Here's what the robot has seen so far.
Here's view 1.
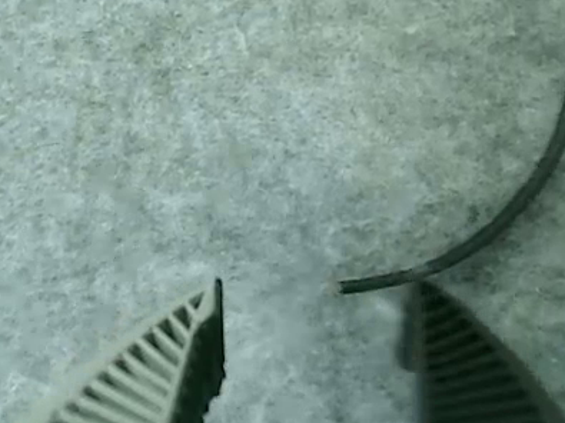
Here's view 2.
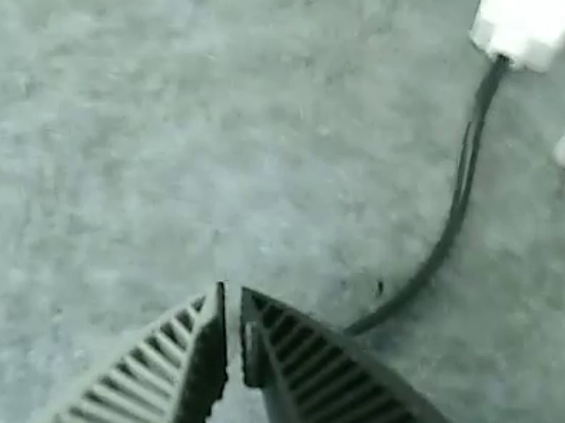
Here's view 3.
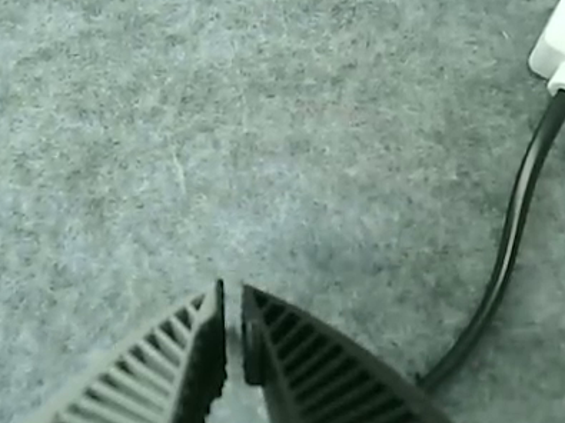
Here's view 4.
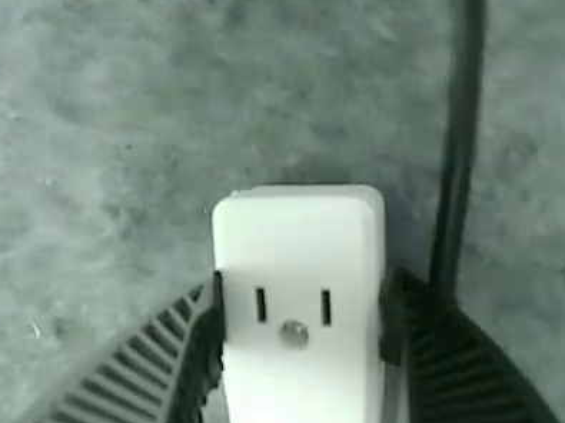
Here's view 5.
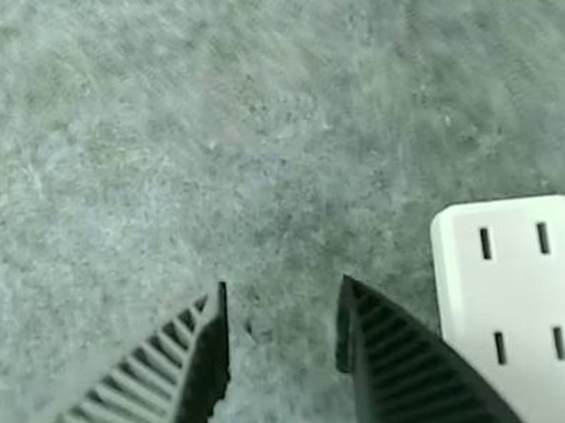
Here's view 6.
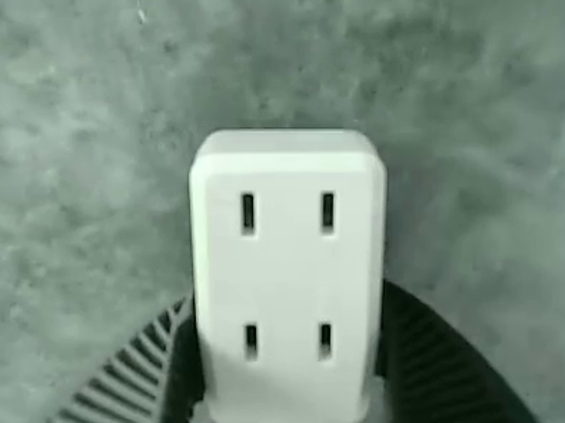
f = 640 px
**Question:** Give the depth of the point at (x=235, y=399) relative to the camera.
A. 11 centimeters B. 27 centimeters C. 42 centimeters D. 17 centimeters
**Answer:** A.

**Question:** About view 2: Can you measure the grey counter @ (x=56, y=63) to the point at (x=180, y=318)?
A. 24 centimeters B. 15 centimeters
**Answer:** B.

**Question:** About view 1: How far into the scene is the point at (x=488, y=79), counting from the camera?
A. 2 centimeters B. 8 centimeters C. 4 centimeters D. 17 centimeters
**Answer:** D.

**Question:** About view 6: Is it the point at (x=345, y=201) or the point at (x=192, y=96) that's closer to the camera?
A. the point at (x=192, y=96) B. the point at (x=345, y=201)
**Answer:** B.

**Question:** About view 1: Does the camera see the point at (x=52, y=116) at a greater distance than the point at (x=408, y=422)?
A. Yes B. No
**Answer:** A.

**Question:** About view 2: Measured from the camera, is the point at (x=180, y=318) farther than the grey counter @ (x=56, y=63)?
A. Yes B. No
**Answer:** B.

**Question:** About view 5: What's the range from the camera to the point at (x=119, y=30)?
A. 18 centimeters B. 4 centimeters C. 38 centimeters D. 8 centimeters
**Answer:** A.

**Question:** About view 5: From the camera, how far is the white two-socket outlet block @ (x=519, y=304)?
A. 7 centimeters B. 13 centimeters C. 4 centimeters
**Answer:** B.

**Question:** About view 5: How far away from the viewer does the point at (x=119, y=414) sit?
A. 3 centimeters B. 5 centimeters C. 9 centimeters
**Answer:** C.

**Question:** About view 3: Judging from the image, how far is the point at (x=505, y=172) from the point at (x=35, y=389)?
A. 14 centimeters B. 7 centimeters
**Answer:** A.

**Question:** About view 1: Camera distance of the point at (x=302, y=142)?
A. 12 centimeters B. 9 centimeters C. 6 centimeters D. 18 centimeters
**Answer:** D.

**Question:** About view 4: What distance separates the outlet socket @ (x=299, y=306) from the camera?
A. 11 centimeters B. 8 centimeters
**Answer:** A.

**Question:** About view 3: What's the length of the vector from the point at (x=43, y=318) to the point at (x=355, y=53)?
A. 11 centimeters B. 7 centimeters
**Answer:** A.

